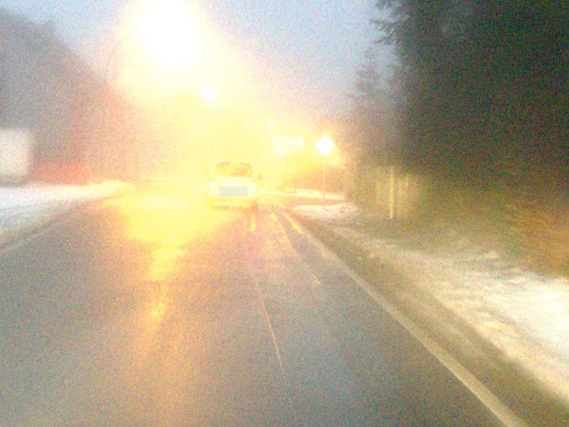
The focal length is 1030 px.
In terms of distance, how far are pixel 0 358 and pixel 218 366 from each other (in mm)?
1551

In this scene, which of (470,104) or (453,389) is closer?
(453,389)

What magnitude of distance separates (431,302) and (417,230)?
830cm

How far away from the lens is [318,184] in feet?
105

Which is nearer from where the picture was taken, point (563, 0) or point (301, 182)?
point (563, 0)

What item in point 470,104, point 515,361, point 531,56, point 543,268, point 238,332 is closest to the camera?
point 515,361

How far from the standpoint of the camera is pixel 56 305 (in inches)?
379

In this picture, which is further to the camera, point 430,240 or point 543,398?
point 430,240

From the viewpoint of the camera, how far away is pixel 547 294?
10069mm

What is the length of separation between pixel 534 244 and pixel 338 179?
20041 millimetres

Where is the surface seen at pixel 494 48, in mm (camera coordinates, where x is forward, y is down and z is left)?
(14494, -2229, -2986)

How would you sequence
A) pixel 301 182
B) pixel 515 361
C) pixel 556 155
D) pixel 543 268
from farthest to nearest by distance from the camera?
pixel 301 182 > pixel 543 268 > pixel 556 155 > pixel 515 361

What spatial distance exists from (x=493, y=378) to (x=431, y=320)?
238 cm

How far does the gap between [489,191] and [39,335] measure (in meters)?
7.36

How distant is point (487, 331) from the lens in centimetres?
869

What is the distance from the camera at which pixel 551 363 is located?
23.7 feet

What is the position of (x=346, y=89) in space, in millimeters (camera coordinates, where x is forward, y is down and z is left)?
(31798, -3667, -1929)

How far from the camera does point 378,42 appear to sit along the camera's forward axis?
67.4 feet

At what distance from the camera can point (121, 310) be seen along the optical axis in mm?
9598

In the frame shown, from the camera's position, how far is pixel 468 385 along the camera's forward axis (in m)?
6.81

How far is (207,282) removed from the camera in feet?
38.1

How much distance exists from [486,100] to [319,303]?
728 inches

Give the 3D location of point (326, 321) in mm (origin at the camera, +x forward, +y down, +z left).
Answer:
(32084, 3172, -1295)
